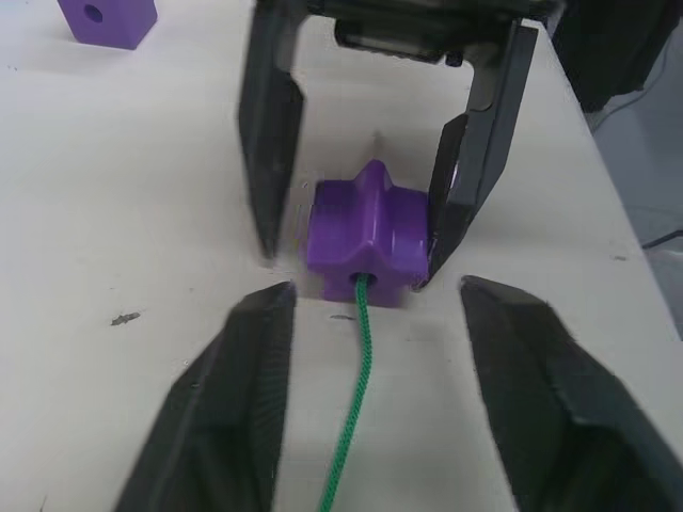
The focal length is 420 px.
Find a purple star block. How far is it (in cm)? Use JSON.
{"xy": [368, 243], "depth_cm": 10.1}
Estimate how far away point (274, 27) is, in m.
0.107
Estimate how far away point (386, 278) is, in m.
0.110
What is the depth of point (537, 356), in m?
0.064
